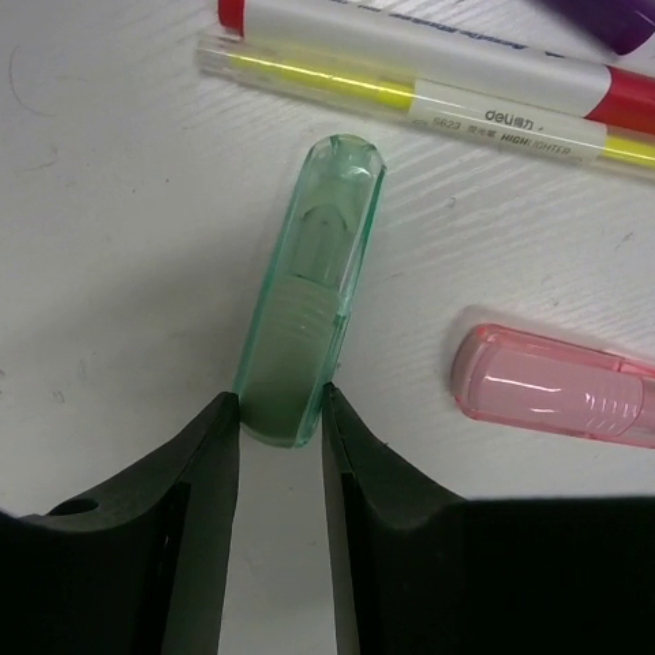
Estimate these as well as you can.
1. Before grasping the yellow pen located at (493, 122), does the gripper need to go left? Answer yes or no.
No.
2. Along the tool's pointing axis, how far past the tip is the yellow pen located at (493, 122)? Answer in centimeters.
4.2 cm.
